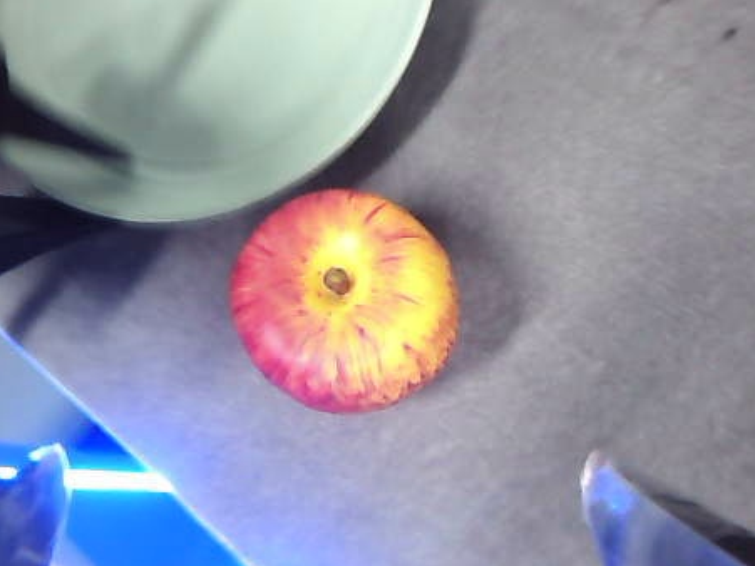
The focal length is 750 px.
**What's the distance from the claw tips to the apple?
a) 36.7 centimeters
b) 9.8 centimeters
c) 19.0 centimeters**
b

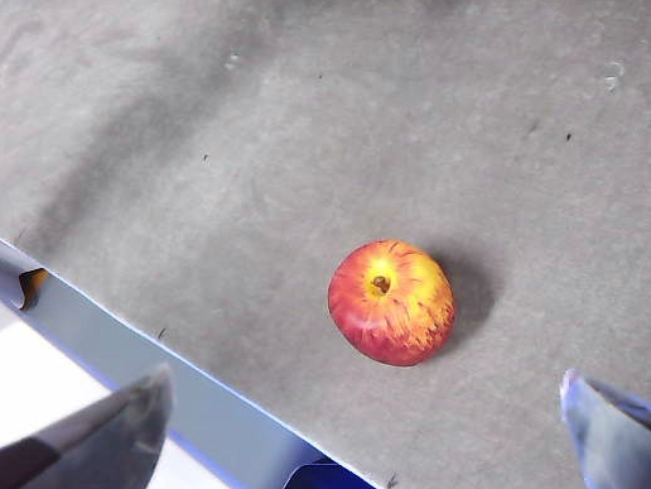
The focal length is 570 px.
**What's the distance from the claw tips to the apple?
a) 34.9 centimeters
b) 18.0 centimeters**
b

